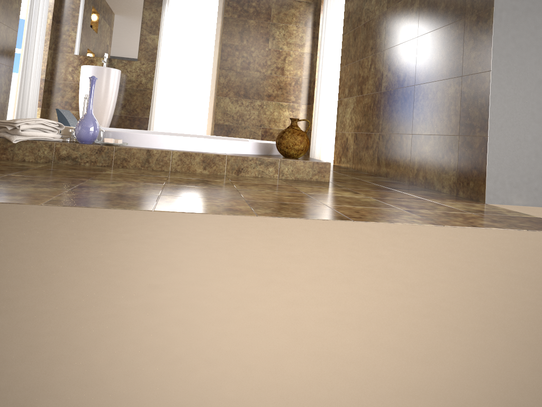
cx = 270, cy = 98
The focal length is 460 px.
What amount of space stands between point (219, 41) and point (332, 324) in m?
5.70

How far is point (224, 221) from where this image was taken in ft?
4.52

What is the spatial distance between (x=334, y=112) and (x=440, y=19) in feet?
9.96

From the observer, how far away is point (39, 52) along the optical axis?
200 inches

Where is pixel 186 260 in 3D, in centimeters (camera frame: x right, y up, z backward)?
(-17, -33, -93)

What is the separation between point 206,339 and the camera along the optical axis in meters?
0.59

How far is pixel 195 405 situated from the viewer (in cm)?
45

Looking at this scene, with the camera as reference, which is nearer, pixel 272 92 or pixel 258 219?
pixel 258 219

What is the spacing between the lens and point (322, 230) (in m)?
1.36

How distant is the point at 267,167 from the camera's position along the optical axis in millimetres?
2863

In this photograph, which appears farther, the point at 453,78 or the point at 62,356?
the point at 453,78

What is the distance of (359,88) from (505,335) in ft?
12.5

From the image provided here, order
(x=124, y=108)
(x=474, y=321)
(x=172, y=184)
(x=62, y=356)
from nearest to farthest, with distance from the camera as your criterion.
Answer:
(x=62, y=356) < (x=474, y=321) < (x=172, y=184) < (x=124, y=108)

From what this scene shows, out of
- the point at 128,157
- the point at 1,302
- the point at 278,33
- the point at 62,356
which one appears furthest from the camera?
the point at 278,33

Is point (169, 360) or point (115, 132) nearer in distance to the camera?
point (169, 360)

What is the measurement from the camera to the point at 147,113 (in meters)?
5.86

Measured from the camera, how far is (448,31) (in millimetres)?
2951

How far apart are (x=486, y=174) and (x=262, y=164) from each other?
50.1 inches

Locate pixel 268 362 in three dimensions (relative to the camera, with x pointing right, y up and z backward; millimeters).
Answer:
(-3, -315, -546)

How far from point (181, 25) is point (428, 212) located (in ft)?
15.5

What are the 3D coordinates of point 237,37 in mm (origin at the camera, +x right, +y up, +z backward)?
(-450, 814, -6129)

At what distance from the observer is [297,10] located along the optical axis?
248 inches

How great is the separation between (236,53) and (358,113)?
2282 mm
